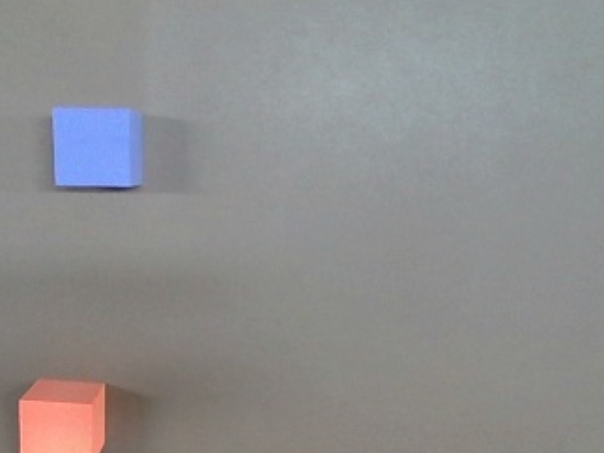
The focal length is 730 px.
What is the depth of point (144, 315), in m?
0.65
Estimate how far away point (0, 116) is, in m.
0.61
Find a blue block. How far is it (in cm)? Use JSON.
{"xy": [98, 141], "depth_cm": 56.7}
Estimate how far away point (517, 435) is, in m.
0.68
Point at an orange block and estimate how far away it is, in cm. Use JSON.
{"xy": [60, 412], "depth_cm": 61.3}
